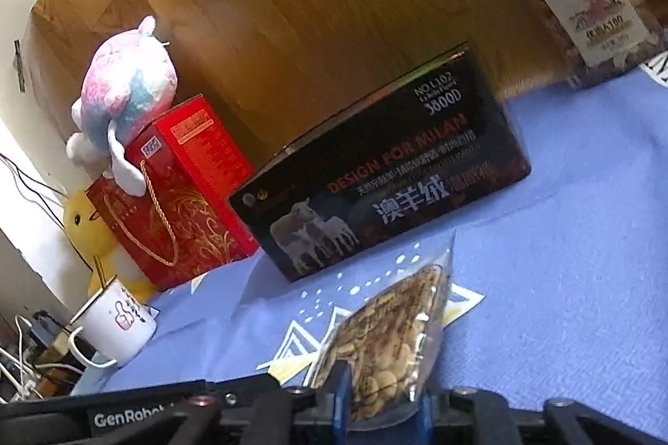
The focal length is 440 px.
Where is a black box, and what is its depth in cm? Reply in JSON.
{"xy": [427, 143], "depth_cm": 25.2}
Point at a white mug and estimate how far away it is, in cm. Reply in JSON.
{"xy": [111, 321], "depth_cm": 43.9}
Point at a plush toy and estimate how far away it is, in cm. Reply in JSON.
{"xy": [130, 82], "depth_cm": 39.9}
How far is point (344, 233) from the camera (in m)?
0.301
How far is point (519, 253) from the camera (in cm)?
19.3
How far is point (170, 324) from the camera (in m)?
0.461
